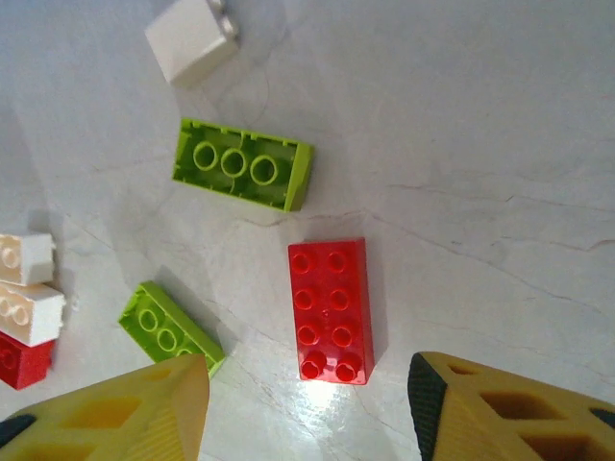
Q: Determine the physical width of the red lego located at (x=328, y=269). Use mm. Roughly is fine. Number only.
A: 34
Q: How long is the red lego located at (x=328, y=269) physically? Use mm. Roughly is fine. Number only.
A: 63
